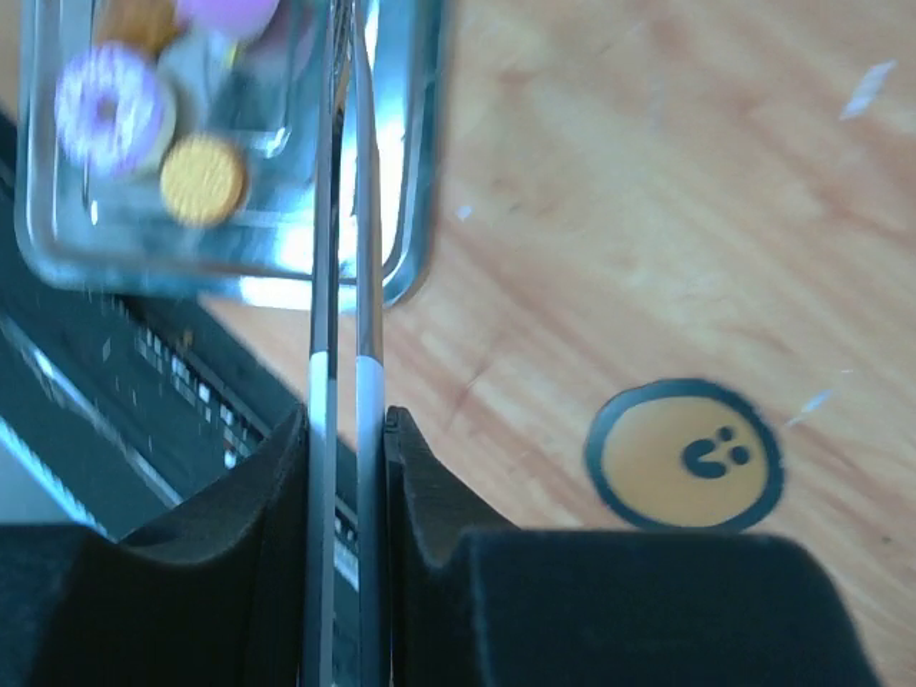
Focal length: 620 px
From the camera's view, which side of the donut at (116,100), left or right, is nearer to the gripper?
right
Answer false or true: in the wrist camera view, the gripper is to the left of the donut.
false
